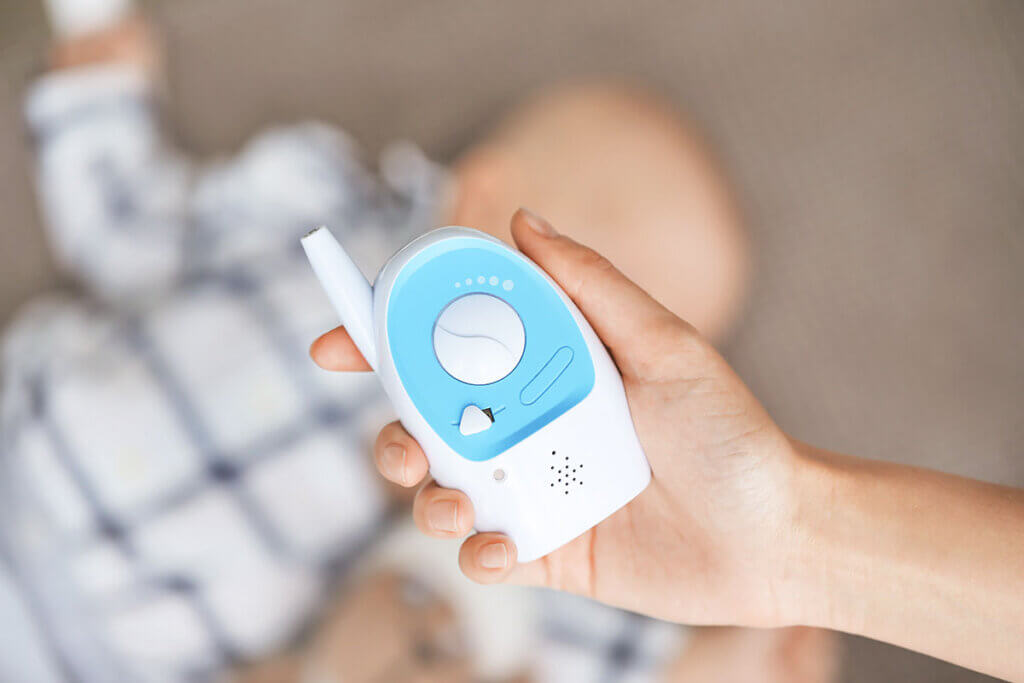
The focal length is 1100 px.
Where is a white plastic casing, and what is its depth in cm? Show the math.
Location: (529, 461)
Opposite edges: (376, 283), (606, 516)
Apparent size = √((606 - 376)² + (516 - 283)²) = 327 px
Real size ≈ 10.4 cm
Distance = focal length × real size / apparent size = 1100 × 10.4 / 327 = 35.0 cm
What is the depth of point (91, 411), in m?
0.515
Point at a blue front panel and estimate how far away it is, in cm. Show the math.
Location: (539, 363)
Opposite edges: (418, 254), (545, 424)
Apparent size = √((545 - 418)² + (424 - 254)²) = 212 px
Real size ≈ 6.7 cm
Distance = focal length × real size / apparent size = 1100 × 6.7 / 212 = 34.8 cm
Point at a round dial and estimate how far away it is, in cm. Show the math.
Location: (478, 339)
Opposite edges: (434, 343), (525, 334)
Apparent size = √((525 - 434)² + (343 - 334)²) = 91 px
Real size ≈ 2.9 cm
Distance = focal length × real size / apparent size = 1100 × 2.9 / 91 = 35.1 cm
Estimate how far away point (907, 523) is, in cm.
36.7
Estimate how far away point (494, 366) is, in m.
0.346
